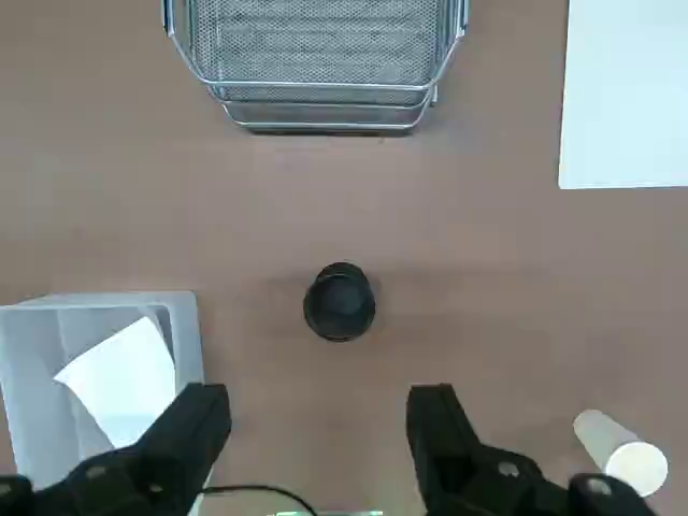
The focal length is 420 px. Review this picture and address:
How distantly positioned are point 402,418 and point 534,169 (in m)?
0.418

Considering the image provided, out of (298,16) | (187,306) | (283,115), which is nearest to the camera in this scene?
(298,16)

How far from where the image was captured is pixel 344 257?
606mm

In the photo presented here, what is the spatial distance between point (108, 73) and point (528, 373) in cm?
74.6

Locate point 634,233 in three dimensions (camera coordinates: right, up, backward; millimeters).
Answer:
(413, 41, -592)

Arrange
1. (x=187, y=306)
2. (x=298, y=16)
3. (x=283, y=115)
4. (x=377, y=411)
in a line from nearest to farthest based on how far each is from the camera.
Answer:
(x=298, y=16)
(x=283, y=115)
(x=187, y=306)
(x=377, y=411)

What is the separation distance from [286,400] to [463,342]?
0.287 metres

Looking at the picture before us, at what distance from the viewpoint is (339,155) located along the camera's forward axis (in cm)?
58.1

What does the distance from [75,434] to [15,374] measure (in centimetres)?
15.8

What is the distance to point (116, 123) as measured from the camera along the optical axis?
1.899ft

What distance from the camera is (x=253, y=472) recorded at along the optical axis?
670mm

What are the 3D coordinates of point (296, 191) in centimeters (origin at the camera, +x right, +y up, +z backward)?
(-7.2, 10.0, -59.0)

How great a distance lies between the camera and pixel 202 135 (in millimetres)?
580

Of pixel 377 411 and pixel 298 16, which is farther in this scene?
pixel 377 411

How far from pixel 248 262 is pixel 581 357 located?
0.519 meters

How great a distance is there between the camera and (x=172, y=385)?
0.642 m

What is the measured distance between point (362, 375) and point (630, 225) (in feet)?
1.464

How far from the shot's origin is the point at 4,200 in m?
0.599

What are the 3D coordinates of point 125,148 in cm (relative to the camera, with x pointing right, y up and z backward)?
(-31.4, 16.1, -58.4)

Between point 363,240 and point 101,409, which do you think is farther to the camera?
point 101,409

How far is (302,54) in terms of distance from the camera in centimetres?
42.1

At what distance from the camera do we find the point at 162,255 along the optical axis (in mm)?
610
